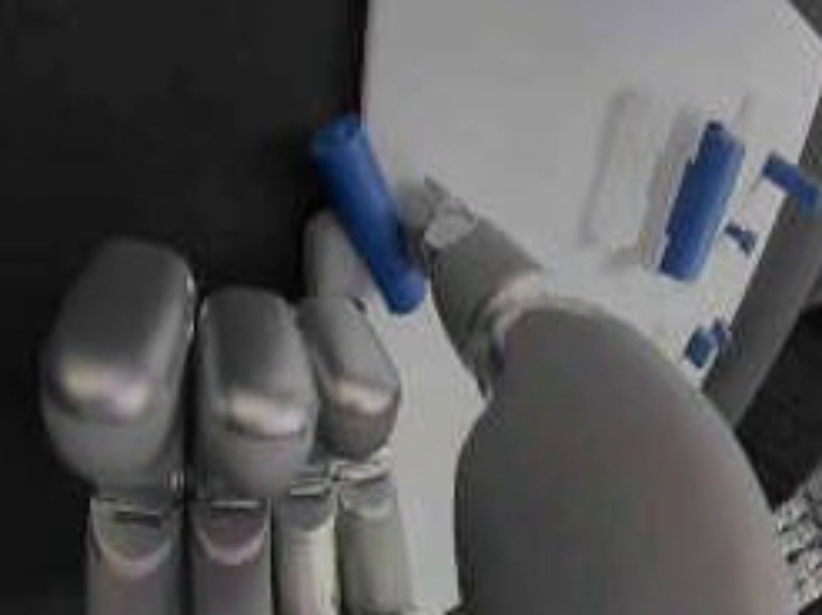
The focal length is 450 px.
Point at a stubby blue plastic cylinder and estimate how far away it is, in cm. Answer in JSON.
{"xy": [342, 155], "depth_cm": 10.6}
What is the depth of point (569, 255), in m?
0.187
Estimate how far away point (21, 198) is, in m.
0.083
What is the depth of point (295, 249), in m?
0.130
